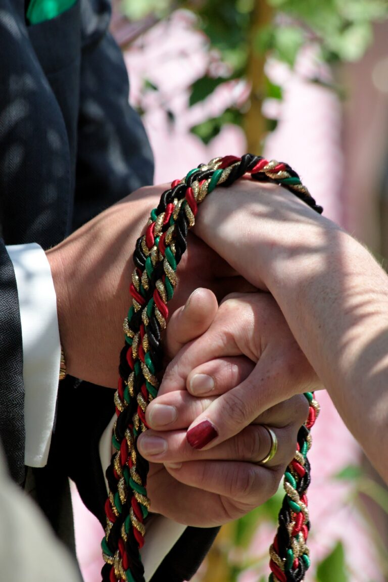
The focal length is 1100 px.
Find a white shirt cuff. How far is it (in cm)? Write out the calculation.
Location: (38, 347)
Endpoints: (33, 242), (43, 466)
Span in the image = √((43 - 33)² + (466 - 242)²) = 224 px
True span ≈ 12.4 cm
Distance from the camera = focal length × true span / span in the image = 1100 × 12.4 / 224 = 60.9 cm
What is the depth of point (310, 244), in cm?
57.7
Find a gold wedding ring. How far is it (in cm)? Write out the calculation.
Location: (272, 446)
Endpoints: (268, 462), (271, 428)
Span in the image = √((271 - 268)² + (462 - 428)²) = 34 px
True span ≈ 1.9 cm
Distance from the camera = focal length × true span / span in the image = 1100 × 1.9 / 34 = 61.5 cm
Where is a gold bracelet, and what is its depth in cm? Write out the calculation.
Location: (62, 366)
Endpoints: (61, 345), (62, 379)
Span in the image = √((62 - 61)² + (379 - 345)²) = 34 px
True span ≈ 1.9 cm
Distance from the camera = focal length × true span / span in the image = 1100 × 1.9 / 34 = 61.5 cm
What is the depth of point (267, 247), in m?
0.586
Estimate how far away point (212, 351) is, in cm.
59.7
